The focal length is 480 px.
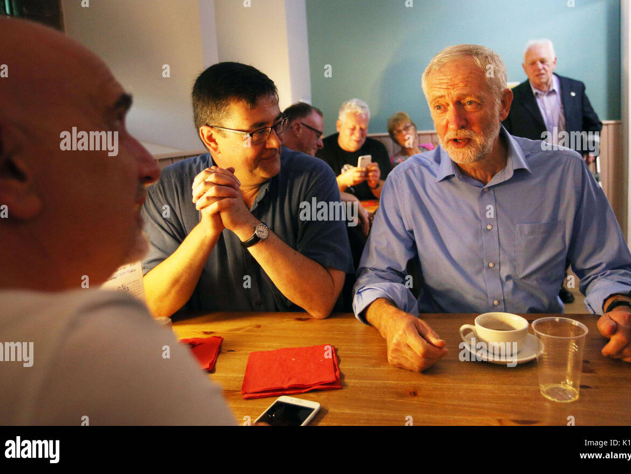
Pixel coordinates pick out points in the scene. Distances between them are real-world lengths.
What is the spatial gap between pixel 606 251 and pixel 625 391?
27.1 inches

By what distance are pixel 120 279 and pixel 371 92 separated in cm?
456

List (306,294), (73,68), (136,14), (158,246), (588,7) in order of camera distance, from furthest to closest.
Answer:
(588,7)
(136,14)
(158,246)
(306,294)
(73,68)

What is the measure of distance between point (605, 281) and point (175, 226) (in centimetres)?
137

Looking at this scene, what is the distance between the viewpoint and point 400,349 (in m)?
1.03

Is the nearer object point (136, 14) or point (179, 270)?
point (179, 270)

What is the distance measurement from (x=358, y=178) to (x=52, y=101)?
10.0 ft

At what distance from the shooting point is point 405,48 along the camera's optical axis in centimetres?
507

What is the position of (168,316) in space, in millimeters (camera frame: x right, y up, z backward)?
(-443, -242, -1465)

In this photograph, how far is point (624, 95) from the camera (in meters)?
4.41

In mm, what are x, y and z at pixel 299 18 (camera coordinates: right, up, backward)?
(-158, 2148, -4725)

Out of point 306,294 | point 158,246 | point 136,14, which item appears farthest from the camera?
point 136,14

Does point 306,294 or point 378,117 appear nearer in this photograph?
point 306,294

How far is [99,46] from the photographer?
2740mm

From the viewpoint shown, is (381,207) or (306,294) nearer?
(306,294)

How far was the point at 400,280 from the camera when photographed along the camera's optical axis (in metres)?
1.55

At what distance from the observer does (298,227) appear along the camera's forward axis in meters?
1.72

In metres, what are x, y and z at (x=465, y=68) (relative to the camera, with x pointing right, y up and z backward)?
(0.49, 0.55, -1.57)

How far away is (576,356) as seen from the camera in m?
0.88

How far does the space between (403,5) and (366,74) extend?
78 centimetres

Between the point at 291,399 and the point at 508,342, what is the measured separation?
47 cm

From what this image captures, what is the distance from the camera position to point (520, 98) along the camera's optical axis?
4112 millimetres

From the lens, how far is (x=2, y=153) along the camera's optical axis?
1.09 feet
